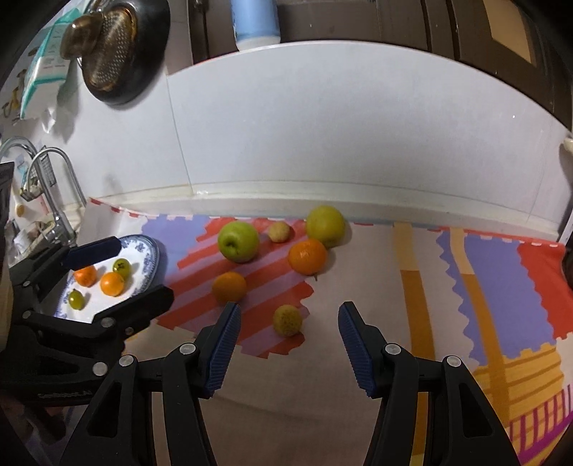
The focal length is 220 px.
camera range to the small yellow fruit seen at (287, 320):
0.174 m.
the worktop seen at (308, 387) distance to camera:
0.145 m.
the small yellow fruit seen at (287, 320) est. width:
0.025 m.
